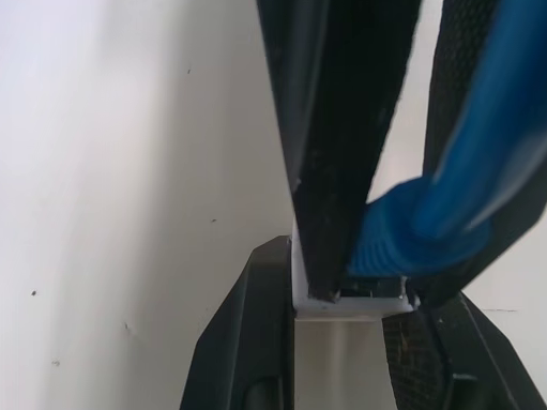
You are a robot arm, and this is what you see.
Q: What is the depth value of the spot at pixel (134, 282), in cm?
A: ~10.8 centimeters
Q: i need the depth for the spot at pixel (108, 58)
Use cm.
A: ~12.6 centimeters
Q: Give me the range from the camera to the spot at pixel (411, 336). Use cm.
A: ~6.9 centimeters
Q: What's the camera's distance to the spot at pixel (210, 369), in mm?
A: ~61 millimeters
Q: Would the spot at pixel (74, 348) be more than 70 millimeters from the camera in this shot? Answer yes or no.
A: yes
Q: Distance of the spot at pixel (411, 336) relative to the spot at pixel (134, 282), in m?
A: ~0.070 meters
